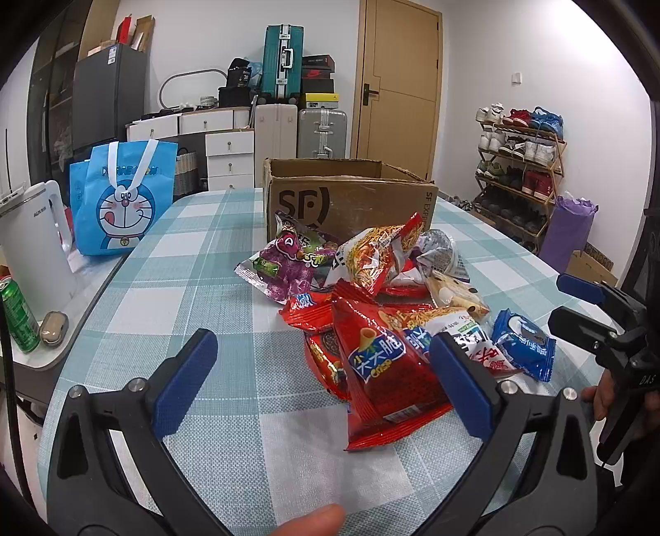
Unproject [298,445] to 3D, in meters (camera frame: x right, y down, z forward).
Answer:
(-0.019, 0.153, 0.166)

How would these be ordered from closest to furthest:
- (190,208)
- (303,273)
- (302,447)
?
(302,447) → (303,273) → (190,208)

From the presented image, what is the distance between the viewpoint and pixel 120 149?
521 millimetres

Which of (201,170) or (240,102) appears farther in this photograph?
(201,170)

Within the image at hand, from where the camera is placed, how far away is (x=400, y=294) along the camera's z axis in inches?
13.08

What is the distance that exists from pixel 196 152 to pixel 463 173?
3025 millimetres

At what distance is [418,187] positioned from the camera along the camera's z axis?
1.250ft

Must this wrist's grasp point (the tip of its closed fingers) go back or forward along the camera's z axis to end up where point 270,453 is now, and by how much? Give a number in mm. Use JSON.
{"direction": "forward", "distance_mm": 27}

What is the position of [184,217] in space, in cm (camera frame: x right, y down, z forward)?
(-35.5, -10.7, 58.1)

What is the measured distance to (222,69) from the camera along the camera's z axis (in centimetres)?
192.7

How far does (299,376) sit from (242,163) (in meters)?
2.33

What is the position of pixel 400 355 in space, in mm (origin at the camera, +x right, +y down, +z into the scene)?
(44, 54, 131)

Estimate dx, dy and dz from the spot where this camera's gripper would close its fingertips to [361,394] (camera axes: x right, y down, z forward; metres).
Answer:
(0.025, 0.049, 0.010)

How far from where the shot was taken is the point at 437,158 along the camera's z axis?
10.052 feet

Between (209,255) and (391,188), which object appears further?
(209,255)

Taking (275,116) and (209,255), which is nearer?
(209,255)

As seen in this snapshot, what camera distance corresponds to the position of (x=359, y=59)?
226.8 cm

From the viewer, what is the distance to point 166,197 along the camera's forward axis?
659 mm

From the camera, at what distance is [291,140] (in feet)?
7.10

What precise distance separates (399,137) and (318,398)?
3.27 meters

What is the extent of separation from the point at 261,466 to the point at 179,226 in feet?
1.77

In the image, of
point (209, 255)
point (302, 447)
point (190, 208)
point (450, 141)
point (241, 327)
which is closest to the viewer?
point (302, 447)

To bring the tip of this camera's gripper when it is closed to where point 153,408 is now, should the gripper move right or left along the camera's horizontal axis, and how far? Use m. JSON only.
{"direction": "left", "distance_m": 0.050}

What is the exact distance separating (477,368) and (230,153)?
2.47m

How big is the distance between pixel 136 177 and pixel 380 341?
75.2 cm

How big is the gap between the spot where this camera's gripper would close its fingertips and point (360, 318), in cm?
2.9

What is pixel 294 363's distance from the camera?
9.65 inches
